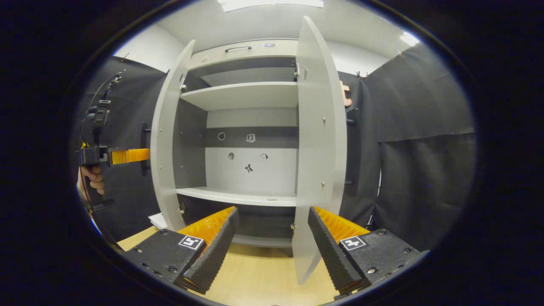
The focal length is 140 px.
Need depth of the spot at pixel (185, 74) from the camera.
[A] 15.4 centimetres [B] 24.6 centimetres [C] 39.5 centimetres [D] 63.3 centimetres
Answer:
C
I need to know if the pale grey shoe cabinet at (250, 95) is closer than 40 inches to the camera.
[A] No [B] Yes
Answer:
B
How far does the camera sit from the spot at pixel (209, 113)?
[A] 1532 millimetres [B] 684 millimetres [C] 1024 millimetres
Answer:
B
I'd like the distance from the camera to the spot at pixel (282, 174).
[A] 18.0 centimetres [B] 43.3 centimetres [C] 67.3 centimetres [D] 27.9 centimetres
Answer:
C
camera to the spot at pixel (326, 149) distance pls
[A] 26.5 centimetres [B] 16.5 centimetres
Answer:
B
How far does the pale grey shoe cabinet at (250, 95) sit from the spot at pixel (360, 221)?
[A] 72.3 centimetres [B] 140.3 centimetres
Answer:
B
